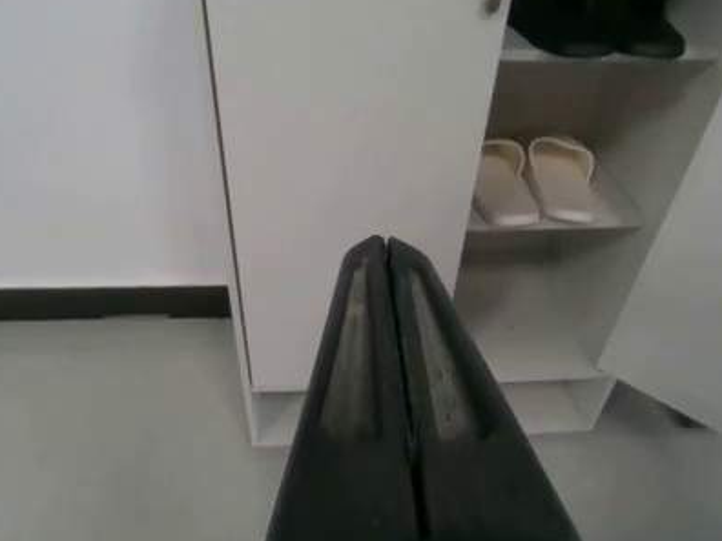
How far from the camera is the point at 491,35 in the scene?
0.563m

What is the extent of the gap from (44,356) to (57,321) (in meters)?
0.086

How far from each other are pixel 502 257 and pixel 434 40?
0.603m

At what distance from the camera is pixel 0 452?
2.901ft

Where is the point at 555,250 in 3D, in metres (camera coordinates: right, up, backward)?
(0.350, 0.036, -1.093)

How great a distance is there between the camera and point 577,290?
0.989 m

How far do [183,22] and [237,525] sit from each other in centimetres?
68.9

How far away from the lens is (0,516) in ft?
2.658

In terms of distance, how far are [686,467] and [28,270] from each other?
45.80 inches

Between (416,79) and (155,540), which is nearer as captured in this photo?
(416,79)

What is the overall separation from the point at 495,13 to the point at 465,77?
0.062 meters

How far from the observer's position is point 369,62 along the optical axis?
0.565 metres

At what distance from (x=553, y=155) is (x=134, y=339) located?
2.541 feet

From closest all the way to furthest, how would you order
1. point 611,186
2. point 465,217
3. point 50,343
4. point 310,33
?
point 310,33 → point 465,217 → point 611,186 → point 50,343

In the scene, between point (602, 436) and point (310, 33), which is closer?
point (310, 33)

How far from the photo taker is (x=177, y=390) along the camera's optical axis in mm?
994

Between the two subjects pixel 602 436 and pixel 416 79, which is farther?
pixel 602 436

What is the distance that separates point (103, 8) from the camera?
2.501ft

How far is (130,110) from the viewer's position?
0.856m

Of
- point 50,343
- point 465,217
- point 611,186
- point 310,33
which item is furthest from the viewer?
point 50,343

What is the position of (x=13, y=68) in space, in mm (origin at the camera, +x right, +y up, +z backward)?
(-475, 277, -797)

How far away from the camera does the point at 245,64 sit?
55.1cm

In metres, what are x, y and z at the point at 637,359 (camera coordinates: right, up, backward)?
(0.393, -0.128, -0.860)
